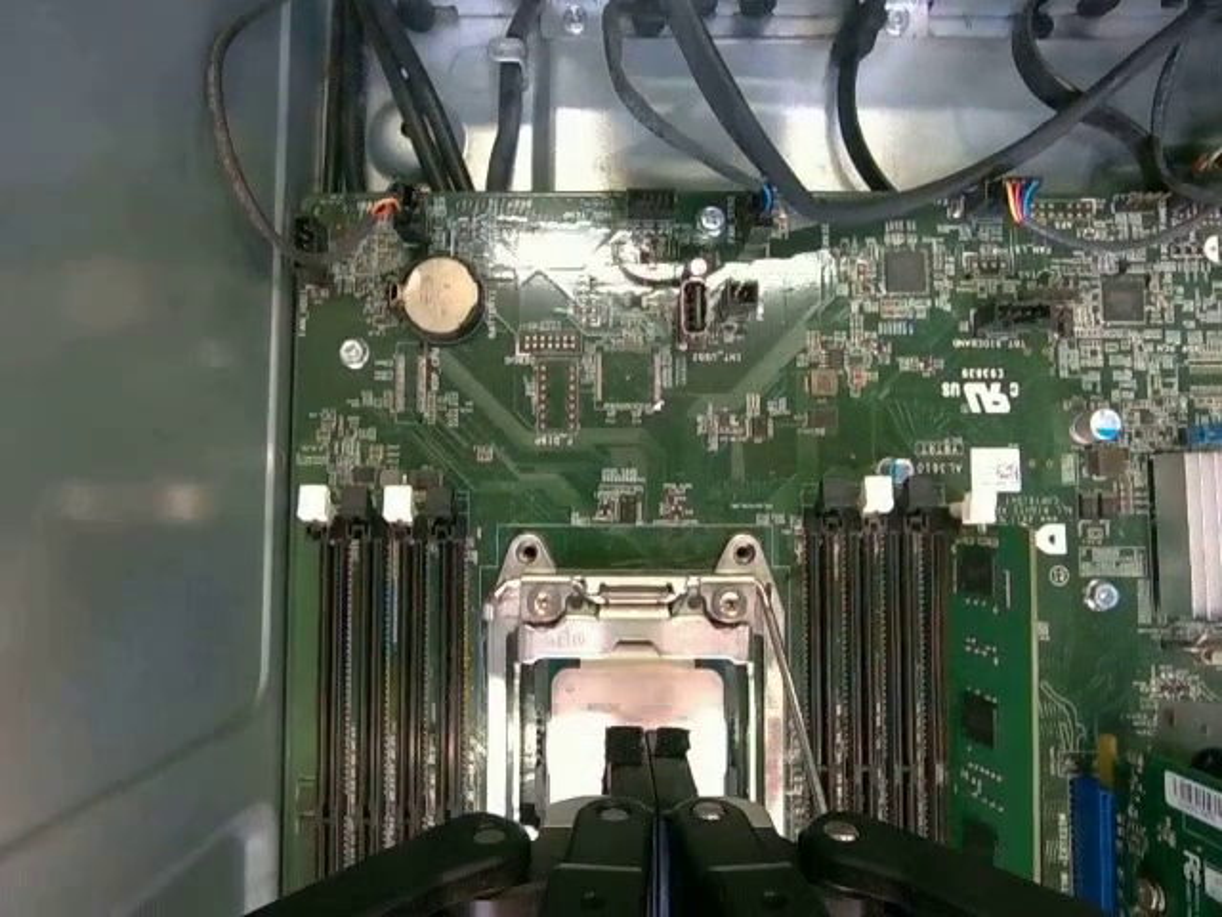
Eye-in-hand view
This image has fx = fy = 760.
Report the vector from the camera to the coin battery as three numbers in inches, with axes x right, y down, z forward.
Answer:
(-1.7, -1.7, 7.7)
